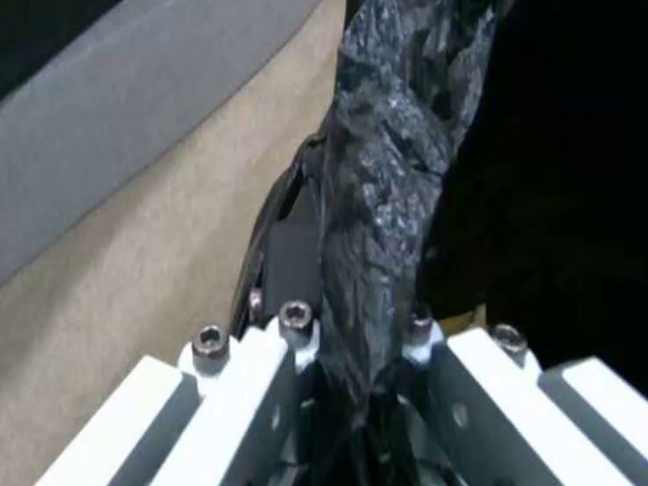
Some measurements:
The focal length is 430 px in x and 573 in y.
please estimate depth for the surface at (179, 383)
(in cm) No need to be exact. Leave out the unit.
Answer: 8
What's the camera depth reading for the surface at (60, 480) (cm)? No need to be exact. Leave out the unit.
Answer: 6
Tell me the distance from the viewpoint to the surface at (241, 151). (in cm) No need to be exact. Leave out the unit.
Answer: 66
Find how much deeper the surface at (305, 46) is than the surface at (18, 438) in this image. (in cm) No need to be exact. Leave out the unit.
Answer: 39
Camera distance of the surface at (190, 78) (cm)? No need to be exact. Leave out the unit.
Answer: 61
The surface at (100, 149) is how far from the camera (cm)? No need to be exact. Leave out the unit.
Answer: 53
